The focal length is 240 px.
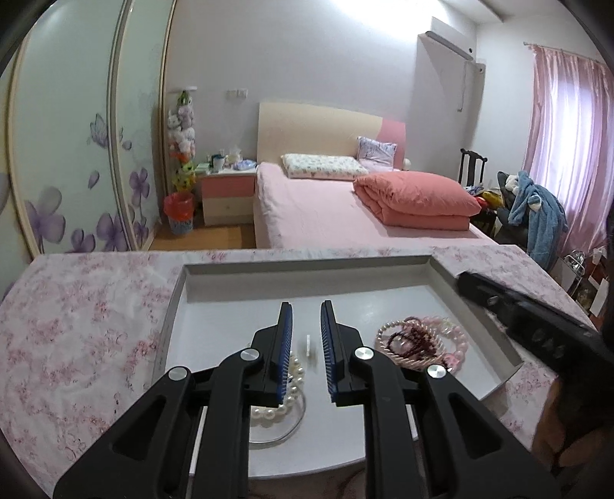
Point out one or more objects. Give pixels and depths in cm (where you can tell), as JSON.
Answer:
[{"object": "metal bangle", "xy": [276, 411]}, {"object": "shallow grey tray", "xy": [307, 268], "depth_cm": 27.4}, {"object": "pink floral cloth", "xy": [84, 326]}, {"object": "bed", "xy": [345, 207], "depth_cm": 134.8}]

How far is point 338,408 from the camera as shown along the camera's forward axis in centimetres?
15.6

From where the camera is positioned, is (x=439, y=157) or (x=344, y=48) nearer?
(x=344, y=48)

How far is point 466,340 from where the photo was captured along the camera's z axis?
0.203 meters

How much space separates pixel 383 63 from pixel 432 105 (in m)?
0.773

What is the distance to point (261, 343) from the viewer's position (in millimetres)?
82

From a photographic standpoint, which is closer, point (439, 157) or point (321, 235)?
point (321, 235)

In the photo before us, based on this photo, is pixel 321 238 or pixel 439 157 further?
pixel 439 157

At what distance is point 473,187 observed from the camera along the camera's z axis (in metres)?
2.036

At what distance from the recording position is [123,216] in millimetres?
1156

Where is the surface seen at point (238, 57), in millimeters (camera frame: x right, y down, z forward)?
(-593, -1663, 1489)

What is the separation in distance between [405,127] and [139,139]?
2496 millimetres

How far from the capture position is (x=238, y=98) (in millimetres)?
1701

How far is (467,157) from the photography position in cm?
207.1

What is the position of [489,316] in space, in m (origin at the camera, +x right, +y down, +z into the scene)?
(0.211, 0.077, 0.205)

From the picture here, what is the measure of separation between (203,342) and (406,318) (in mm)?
206

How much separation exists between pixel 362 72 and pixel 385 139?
28.91 inches

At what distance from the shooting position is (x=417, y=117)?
2.119 metres
